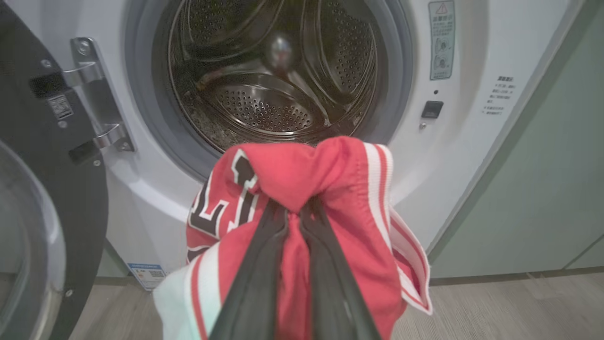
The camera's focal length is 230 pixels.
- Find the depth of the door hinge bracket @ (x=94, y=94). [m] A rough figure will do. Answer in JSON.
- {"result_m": 0.26}
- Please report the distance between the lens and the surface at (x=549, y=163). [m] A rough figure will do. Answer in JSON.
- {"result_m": 0.34}
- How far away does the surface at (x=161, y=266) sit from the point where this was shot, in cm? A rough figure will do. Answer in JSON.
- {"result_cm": 47}
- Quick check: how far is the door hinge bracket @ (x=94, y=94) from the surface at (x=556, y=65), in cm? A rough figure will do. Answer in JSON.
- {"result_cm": 53}
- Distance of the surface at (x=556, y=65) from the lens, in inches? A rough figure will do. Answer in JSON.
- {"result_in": 10}
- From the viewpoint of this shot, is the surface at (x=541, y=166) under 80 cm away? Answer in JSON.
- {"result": true}
